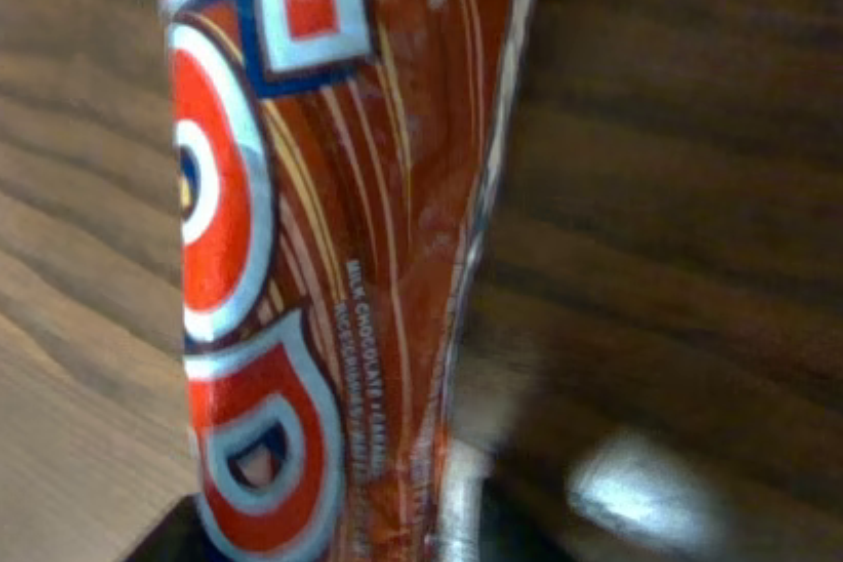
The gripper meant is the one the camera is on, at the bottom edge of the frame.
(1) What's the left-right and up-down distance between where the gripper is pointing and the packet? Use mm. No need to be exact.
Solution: Needs 2 mm to the right and 68 mm up to point at the packet.
